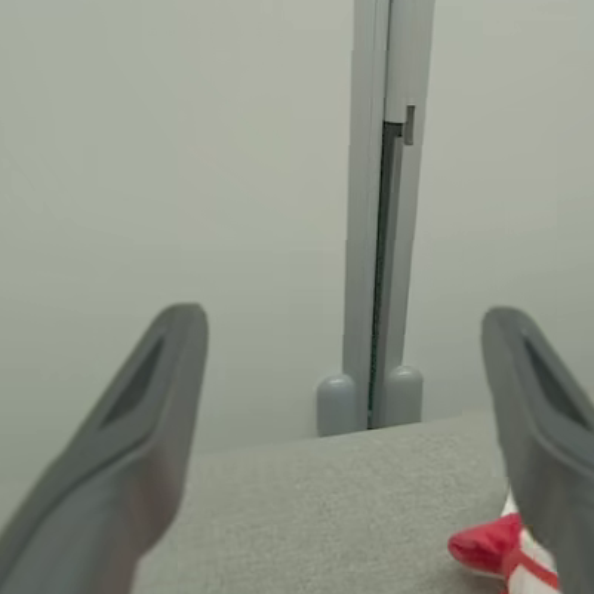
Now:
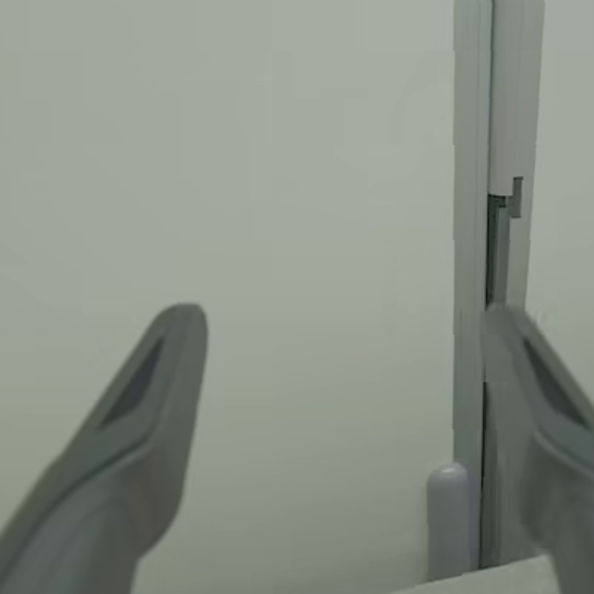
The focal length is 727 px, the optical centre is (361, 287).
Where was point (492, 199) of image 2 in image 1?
[387, 126]
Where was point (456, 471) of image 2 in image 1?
[344, 382]
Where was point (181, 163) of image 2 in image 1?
[89, 64]
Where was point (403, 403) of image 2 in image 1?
[296, 314]
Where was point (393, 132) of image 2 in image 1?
[294, 52]
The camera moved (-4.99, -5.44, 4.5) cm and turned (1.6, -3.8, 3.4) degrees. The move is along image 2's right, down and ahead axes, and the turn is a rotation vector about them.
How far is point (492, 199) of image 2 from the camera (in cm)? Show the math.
Match in image 1: (387, 126)
Lens distortion: small
Corrected for the turn = (387, 126) rotated by (-1.6, 3.8, -3.4) degrees = (426, 144)
Parallax in x = 426 - 492 = -66 px
Pixels from centre = 426 - 361 = 65 px
Depth = (focal length × move right - pixels from centre × move ahead) / parallax = (727 × (-4.99) - 65 × 4.5) / (-66) = (-3627.73 - 292.5) / (-66) = -3920.23 / (-66) = 59.4 cm
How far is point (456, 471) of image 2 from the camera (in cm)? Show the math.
Match in image 1: (344, 382)
Lens distortion: small
Corrected for the turn = (344, 382) rotated by (-1.6, 3.8, -3.4) degrees = (399, 402)
Parallax in y = 402 - 471 = -69 px
Pixels from centre = 402 - 287 = 115 px
Depth = (focal length × move down - pixels from centre × move ahead) / parallax = (727 × (-5.44) - 115 × 4.5) / (-69) = (-3954.88 - 517.5) / (-69) = -4472.38 / (-69) = 64.8 cm
